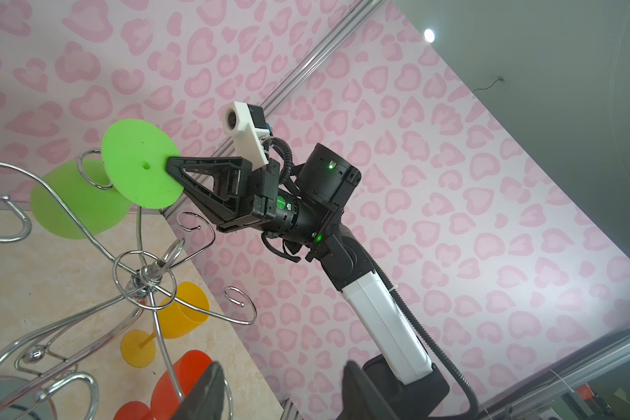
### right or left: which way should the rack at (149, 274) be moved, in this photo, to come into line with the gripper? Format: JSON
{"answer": "right"}

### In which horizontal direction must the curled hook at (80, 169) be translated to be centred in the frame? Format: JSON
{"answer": "right"}

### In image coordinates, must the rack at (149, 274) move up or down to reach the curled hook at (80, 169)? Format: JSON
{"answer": "up"}

